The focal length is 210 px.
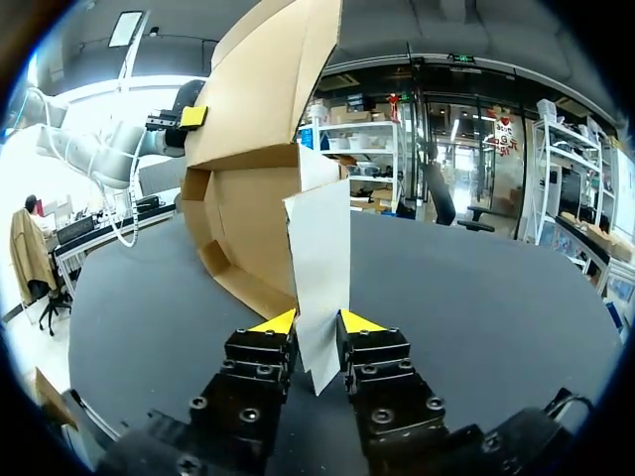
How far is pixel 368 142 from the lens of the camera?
253.3 centimetres

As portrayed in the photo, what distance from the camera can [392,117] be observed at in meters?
2.047

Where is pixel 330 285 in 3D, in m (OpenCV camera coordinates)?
(0.006, 0.024, 0.105)

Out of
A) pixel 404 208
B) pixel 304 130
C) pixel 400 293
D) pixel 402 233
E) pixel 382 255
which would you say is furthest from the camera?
pixel 304 130

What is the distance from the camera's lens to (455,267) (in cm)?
26.7

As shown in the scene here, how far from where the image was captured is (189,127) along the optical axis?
6.85 inches

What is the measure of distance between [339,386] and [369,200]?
110.49 inches

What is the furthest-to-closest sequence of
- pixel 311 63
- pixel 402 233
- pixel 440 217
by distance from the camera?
pixel 440 217, pixel 402 233, pixel 311 63

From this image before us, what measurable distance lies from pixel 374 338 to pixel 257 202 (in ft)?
0.540

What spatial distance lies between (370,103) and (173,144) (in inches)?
108.03

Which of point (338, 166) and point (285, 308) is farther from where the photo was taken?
point (285, 308)

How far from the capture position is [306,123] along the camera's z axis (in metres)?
2.899

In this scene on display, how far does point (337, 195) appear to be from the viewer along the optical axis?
9.8 cm

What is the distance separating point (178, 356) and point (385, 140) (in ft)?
9.358

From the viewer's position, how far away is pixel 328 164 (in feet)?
0.352

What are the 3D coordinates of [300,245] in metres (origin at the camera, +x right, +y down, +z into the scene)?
(-0.008, 0.003, 0.083)

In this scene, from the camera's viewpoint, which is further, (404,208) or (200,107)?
(404,208)

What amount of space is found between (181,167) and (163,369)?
10.609ft

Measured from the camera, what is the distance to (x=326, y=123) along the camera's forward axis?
265.7 centimetres

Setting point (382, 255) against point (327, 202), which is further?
point (382, 255)

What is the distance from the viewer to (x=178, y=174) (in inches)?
94.86

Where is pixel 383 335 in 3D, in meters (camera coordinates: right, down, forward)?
(0.028, 0.043, 0.083)

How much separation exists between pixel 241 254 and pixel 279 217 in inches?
4.05
